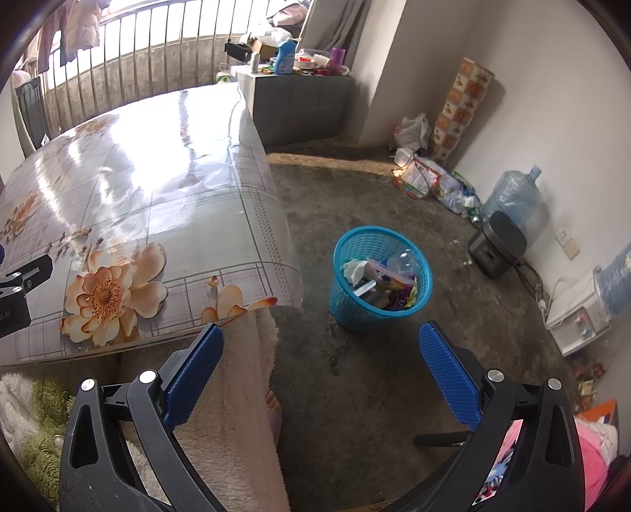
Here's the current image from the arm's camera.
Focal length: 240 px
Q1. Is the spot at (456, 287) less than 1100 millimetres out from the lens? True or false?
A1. true

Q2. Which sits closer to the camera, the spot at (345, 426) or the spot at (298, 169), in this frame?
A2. spot at (345, 426)

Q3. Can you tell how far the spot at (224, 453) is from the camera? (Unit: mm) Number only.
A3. 130

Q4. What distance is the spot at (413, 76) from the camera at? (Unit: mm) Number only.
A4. 1023

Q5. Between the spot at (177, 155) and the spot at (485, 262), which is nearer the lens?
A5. spot at (177, 155)

